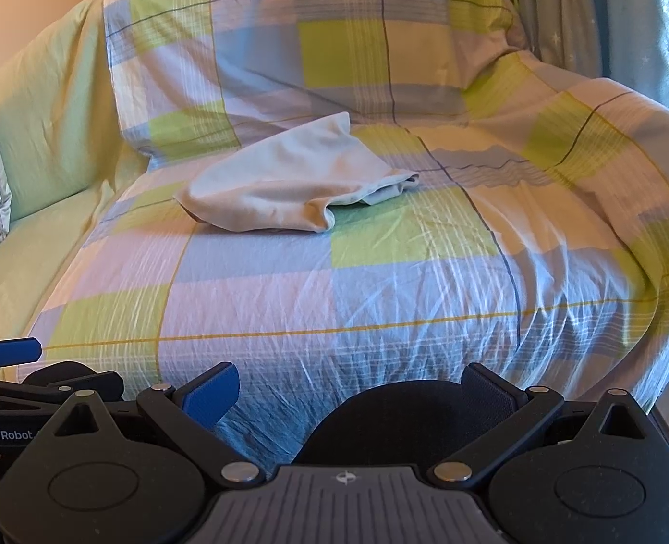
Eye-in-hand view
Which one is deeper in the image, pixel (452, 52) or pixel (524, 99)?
pixel (452, 52)
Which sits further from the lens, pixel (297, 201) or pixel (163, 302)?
pixel (297, 201)
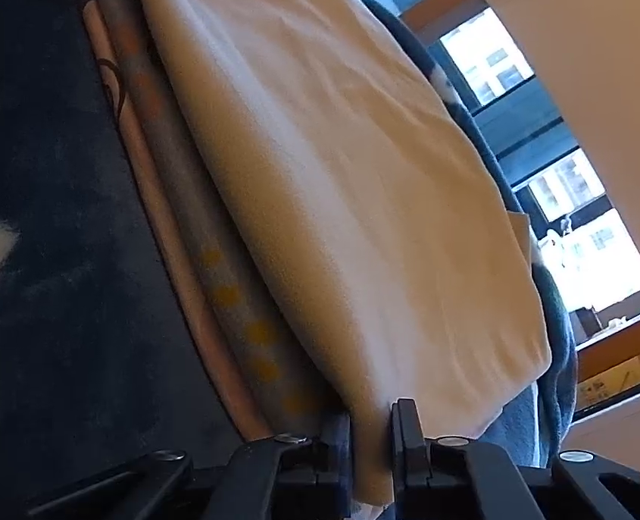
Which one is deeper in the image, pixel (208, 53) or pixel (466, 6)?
pixel (466, 6)
